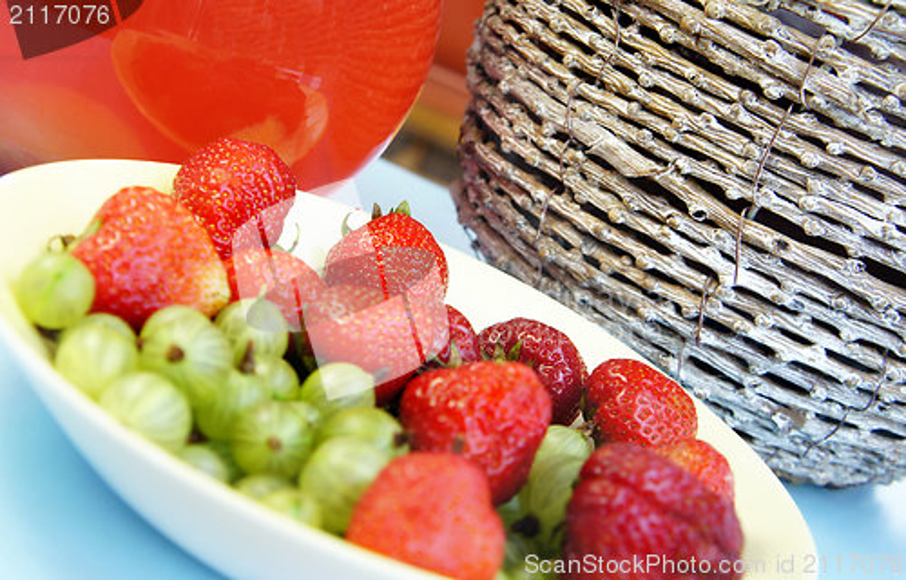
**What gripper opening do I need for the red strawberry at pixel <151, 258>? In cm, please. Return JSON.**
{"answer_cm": 2.9}

